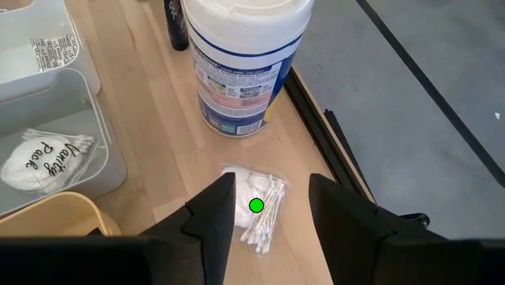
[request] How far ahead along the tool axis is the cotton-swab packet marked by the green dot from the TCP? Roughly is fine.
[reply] Approximately 0.17 m.
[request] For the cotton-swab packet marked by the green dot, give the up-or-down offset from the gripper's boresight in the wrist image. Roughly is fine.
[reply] 0.13 m down in the tool frame.
